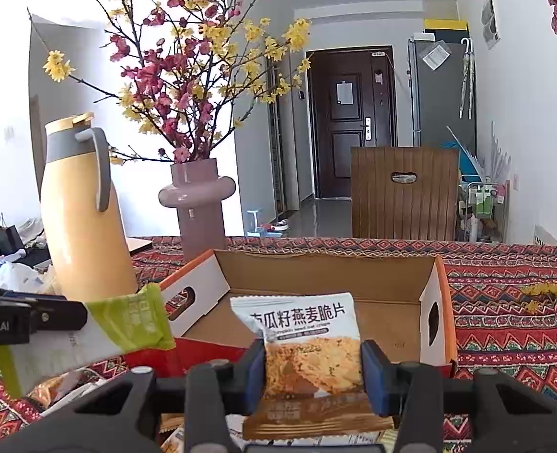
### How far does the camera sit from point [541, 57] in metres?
1.08 m.

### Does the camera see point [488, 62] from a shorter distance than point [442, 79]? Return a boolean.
true

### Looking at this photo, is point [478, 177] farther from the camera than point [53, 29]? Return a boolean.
false

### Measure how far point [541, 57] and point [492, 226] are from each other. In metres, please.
Around 1.09 m.

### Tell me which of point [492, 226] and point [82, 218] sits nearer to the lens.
The nearer one is point [82, 218].

